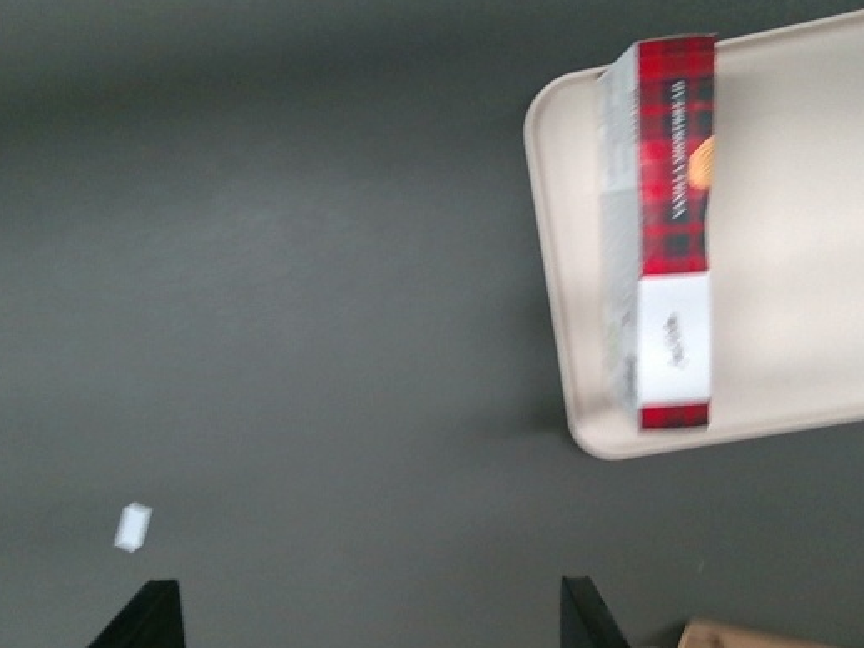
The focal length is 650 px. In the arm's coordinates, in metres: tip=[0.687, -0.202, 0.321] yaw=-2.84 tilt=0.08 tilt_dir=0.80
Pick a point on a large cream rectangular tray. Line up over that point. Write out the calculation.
Large cream rectangular tray: pixel (829, 216)
Spot straight below the gripper: (425, 358)
Error right in the image ≈ 0.273 m
Error up in the image ≈ 0.097 m
Image right, in the arm's axes = (cos(yaw), sin(yaw)) = (cos(-2.84), sin(-2.84)) = (-0.955, -0.297)
Image up, in the arm's axes = (-sin(yaw), cos(yaw)) = (0.297, -0.955)
Move = error right × image right + error up × image up = 0.273 × (-0.955, -0.297) + 0.097 × (0.297, -0.955) = (-0.232, -0.174) m
Goal = tip + move = (0.687, -0.202) + (-0.232, -0.174) = (0.455, -0.376) m
Length of the move = √((-0.232)² + (-0.174)²) = 0.290 m
Lined up to begin with (within 0.02 m)? 0.290 ≥ 0.02, so no
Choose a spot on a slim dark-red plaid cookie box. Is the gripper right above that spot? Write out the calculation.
Slim dark-red plaid cookie box: pixel (672, 234)
Spot straight below the gripper: (425, 358)
Error right in the image ≈ 0.150 m
Error up in the image ≈ 0.086 m
Image right, in the arm's axes = (cos(yaw), sin(yaw)) = (cos(-2.84), sin(-2.84)) = (-0.955, -0.297)
Image up, in the arm's axes = (-sin(yaw), cos(yaw)) = (0.297, -0.955)
Move = error right × image right + error up × image up = 0.150 × (-0.955, -0.297) + 0.086 × (0.297, -0.955) = (-0.118, -0.127) m
Goal = tip + move = (0.687, -0.202) + (-0.118, -0.127) = (0.569, -0.329) m
Length of the move = √((-0.118)² + (-0.127)²) = 0.173 m
Lined up (within 0.02 m)? 0.173 ≥ 0.02, so no
